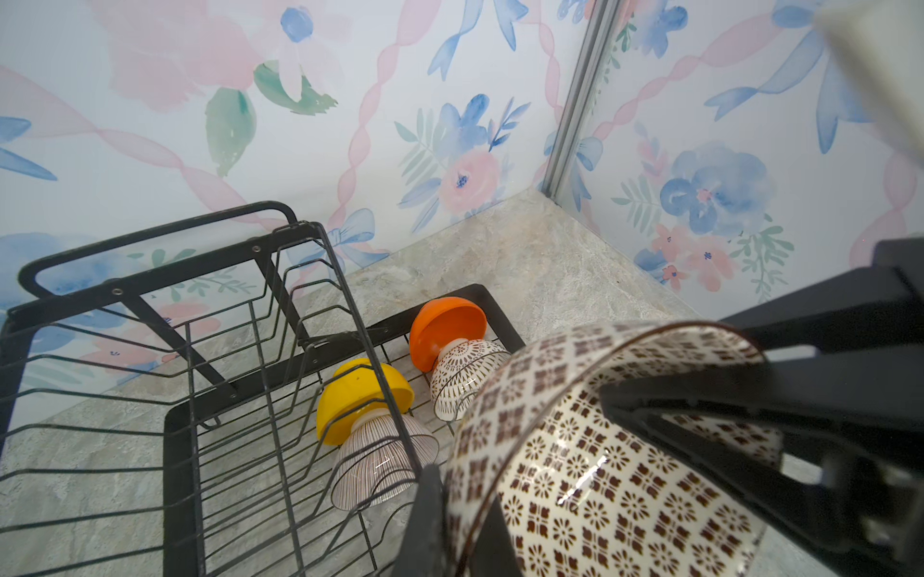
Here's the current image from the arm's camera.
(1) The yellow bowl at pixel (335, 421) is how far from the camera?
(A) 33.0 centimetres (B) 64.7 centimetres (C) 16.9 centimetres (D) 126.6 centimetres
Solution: A
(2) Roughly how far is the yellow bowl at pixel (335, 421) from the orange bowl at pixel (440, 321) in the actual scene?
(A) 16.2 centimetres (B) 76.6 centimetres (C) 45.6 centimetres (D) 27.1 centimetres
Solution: A
